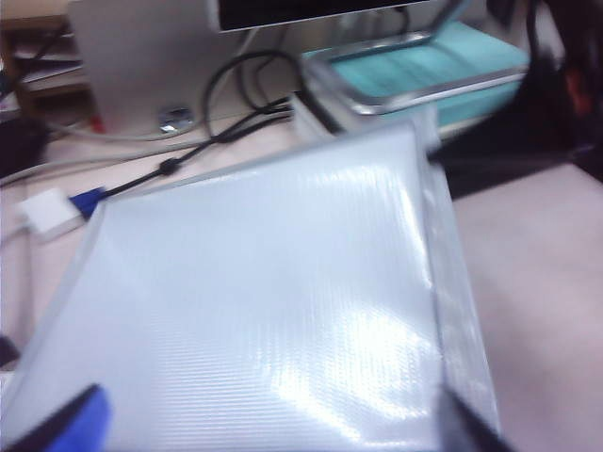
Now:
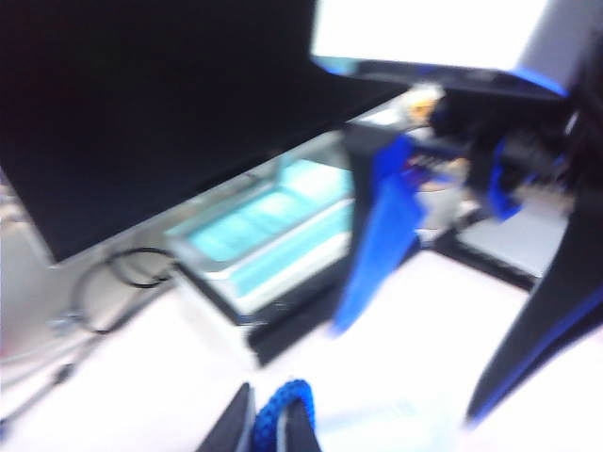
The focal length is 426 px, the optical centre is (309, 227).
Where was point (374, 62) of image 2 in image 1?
moved
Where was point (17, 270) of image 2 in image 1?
[145, 43]
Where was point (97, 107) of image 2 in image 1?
out of view
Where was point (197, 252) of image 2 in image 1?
[340, 81]
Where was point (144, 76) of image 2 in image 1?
out of view
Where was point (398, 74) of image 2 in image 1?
moved
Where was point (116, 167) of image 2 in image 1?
out of view
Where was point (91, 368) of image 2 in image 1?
[199, 171]
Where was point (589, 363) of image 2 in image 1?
out of view
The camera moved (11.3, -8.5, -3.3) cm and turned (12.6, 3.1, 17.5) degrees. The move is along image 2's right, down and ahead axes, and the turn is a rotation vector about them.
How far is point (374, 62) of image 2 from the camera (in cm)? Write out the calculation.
In image 1: it moved, so can't triangulate
Depth: about 11.4 cm
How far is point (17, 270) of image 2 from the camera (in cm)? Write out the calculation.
In image 1: (145, 43)
Lens distortion: small
Without the rotation = (145, 43) rotated by (-12.6, -3.1, -17.5) degrees = (95, 200)
Shift in x = 95 - 17 = 78 px
Pixels from centre = 95 - 309 = -214 px
Depth = (focal length * move right - pixels from centre * move ahead) / shift = (426 * 11.3 - (-214) * (-3.3)) / 78 = (4813.8 - 706.2) / 78 = 4107.6 / 78 = 52.7 cm
